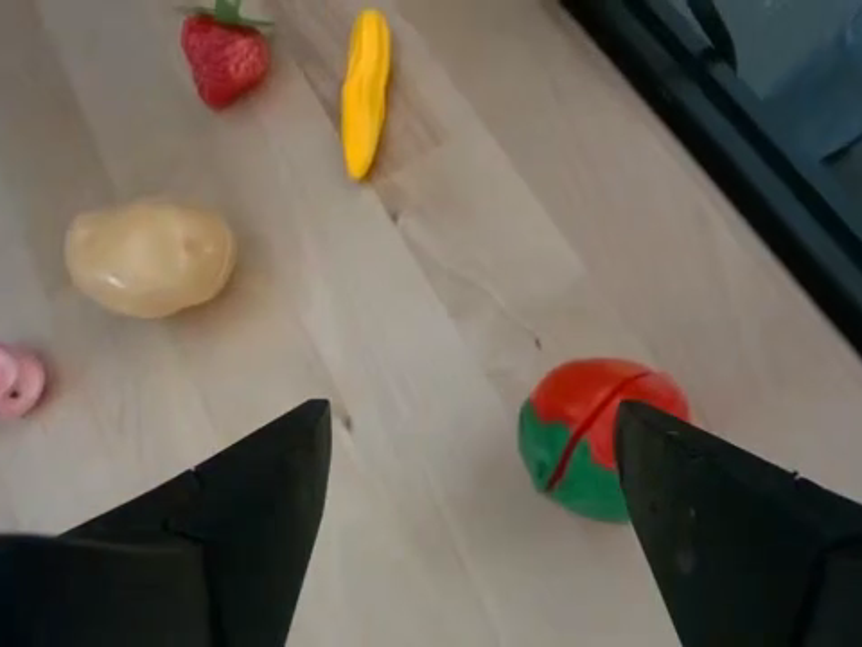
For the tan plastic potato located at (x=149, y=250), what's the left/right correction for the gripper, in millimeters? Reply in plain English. The side offset from the fingertips to the tan plastic potato located at (x=149, y=250) works out to 102 mm left.
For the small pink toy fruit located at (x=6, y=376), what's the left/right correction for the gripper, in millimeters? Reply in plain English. The side offset from the fingertips to the small pink toy fruit located at (x=6, y=376) works out to 167 mm left.
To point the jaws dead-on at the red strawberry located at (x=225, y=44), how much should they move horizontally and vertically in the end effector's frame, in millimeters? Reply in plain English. To line the gripper up with the red strawberry located at (x=225, y=44) in its own frame, it should move 84 mm left and 82 mm up.
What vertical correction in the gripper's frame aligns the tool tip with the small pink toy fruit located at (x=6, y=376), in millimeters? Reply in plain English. For the arm to point straight at the small pink toy fruit located at (x=6, y=376), its up/down shift in the tool frame is 35 mm down.
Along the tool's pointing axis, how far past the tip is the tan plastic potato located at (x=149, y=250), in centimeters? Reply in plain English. In the pointing direction, the distance still to close between the jaws and the tan plastic potato located at (x=149, y=250) is 9.3 cm.
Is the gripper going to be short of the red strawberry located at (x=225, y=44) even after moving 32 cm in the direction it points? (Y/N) N.
